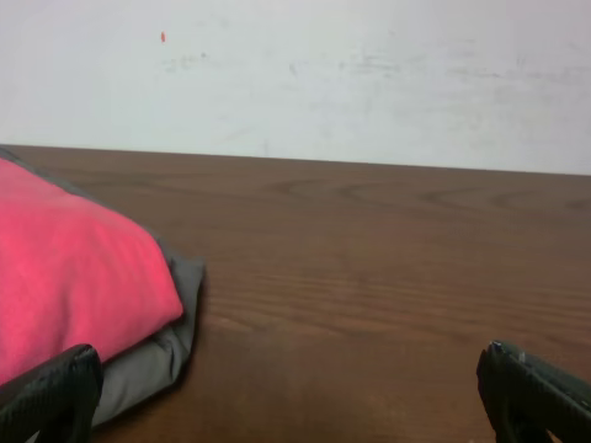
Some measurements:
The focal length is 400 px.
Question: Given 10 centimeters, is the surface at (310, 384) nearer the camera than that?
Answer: no

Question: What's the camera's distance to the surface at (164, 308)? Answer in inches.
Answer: 9.5 inches

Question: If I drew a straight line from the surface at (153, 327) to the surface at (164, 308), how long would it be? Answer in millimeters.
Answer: 13 millimeters

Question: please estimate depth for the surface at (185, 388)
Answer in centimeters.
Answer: 27.2 centimeters

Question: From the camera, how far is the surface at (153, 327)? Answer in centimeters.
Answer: 23.9 centimeters

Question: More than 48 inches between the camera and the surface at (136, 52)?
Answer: no

